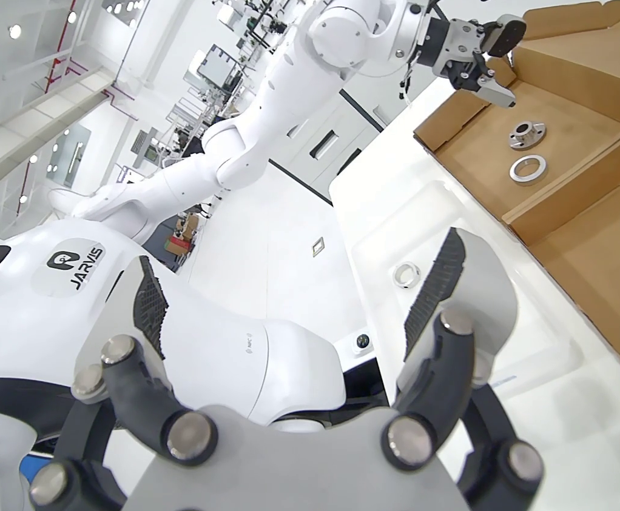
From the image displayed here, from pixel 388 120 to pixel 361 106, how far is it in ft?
0.38

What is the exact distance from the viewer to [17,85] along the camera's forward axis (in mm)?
3961

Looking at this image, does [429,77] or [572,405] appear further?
[429,77]

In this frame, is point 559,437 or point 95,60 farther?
point 95,60

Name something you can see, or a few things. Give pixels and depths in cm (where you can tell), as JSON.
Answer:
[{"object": "white collar", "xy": [406, 273], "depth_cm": 54.8}, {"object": "metal flange hub", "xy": [527, 135], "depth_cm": 45.9}, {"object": "flat ring", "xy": [529, 166]}]

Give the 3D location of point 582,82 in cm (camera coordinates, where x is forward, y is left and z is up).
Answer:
(39.6, -40.3, 25.5)

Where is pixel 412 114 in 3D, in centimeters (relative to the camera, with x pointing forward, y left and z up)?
(76.4, -26.6, 37.7)

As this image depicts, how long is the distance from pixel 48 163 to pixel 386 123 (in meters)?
6.86

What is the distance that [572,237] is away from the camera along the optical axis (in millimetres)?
365

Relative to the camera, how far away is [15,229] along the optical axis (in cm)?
494.0

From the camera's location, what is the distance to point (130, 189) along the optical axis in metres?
0.51

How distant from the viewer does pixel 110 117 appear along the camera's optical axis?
17.198 ft

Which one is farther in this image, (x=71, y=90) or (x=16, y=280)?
(x=71, y=90)

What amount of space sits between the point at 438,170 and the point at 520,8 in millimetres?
1972

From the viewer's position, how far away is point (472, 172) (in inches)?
20.89

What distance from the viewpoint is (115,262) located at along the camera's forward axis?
0.39m

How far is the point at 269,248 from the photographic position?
125.90 inches

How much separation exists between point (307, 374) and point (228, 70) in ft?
16.55
